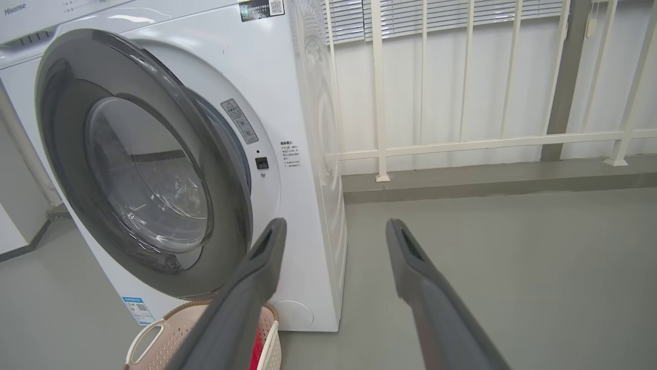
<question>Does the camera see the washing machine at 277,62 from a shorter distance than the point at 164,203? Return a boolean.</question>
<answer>True</answer>
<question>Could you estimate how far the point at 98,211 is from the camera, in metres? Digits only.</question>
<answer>0.533</answer>
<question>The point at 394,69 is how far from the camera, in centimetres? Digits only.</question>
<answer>125.1</answer>
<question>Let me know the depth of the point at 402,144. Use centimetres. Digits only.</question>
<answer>138.8</answer>
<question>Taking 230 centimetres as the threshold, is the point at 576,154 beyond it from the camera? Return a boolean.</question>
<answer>False</answer>
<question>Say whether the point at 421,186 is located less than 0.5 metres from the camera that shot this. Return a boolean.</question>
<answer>False</answer>
